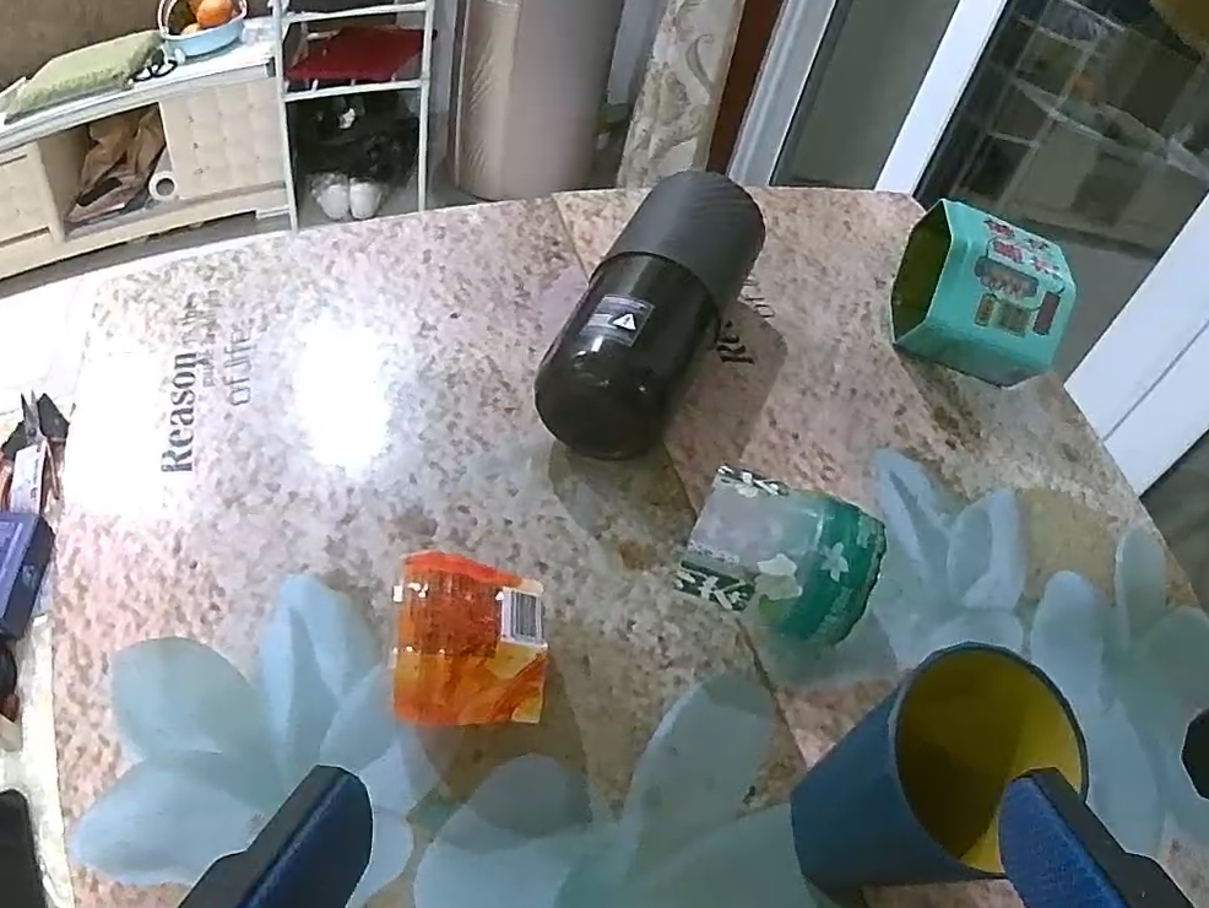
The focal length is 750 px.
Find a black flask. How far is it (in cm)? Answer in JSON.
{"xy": [613, 377], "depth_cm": 32.3}
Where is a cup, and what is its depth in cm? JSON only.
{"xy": [872, 815], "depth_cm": 22.2}
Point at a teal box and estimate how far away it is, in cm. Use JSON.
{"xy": [981, 300], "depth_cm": 41.2}
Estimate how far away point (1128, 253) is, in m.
2.335
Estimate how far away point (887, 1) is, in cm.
124.2
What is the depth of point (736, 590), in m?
0.310
